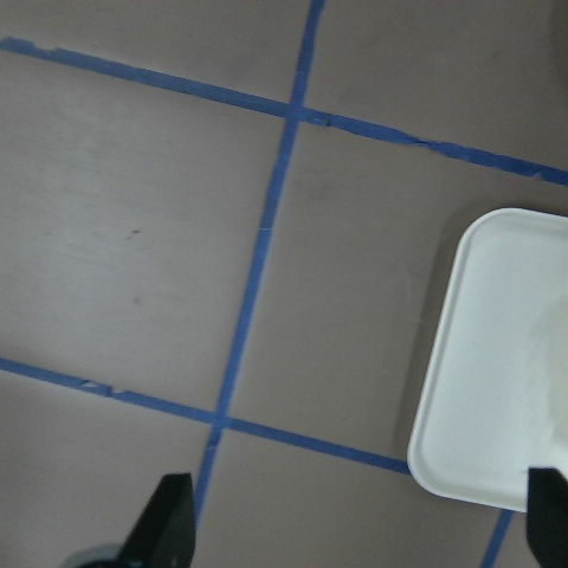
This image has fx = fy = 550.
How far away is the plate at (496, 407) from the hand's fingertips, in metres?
0.286
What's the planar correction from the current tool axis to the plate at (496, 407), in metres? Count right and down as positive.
(0.123, 0.063)
